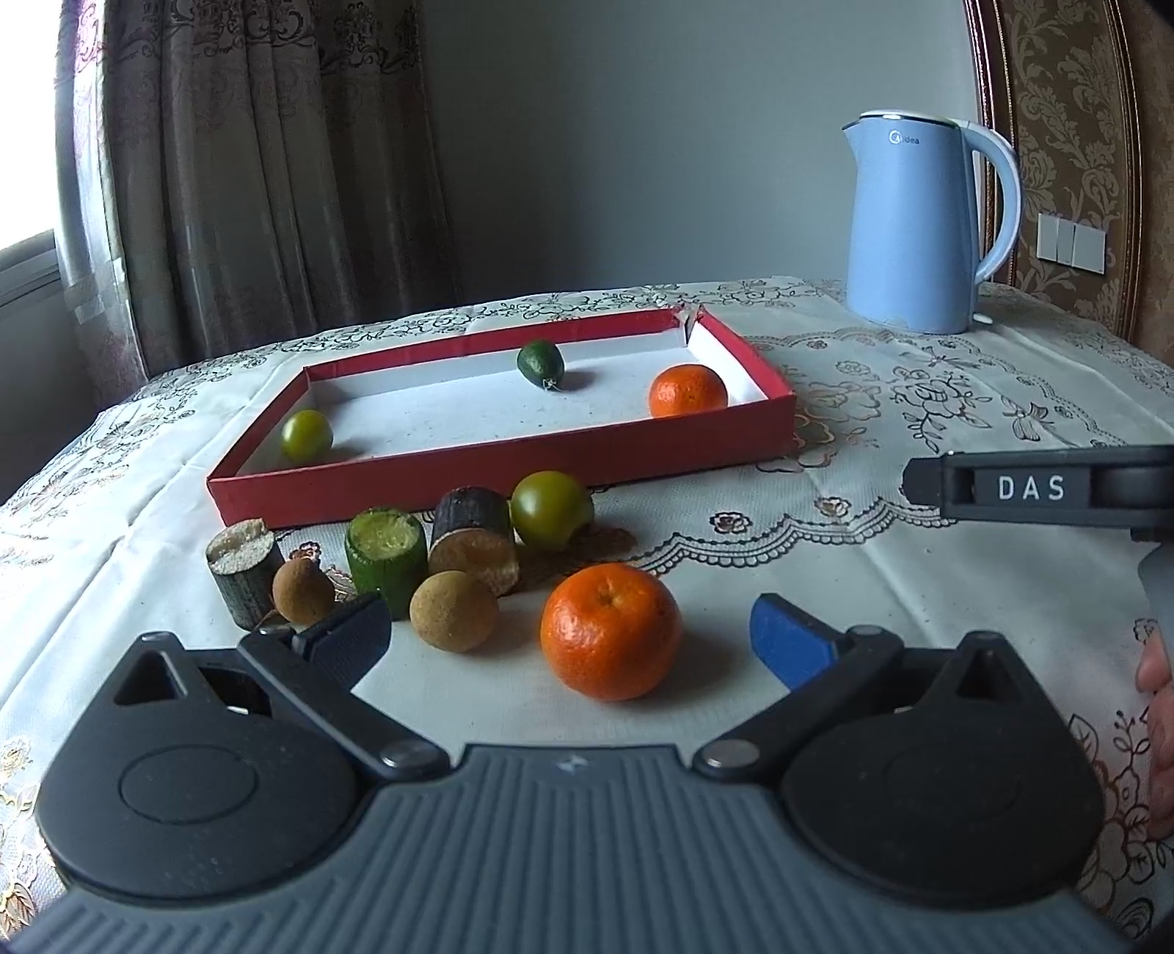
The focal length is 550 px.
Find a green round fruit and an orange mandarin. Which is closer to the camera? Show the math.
Green round fruit: at (551, 509), depth ~ 21.5 cm
Orange mandarin: at (688, 390), depth ~ 28.2 cm
Compare the depths: 21.5 < 28.2
Answer: green round fruit
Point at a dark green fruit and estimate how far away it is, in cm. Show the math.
Pixel: (541, 362)
Edges: (516, 365), (564, 365)
Size in the image = 564 - 516 = 48 px
Real size ~ 3.4 cm
Depth = focal length * real size / size in the image = 550 * 3.4 / 48 = 39.0 cm
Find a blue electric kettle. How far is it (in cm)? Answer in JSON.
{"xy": [918, 219], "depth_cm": 41.9}
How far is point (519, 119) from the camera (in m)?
1.075
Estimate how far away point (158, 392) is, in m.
0.512
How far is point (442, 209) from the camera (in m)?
1.227
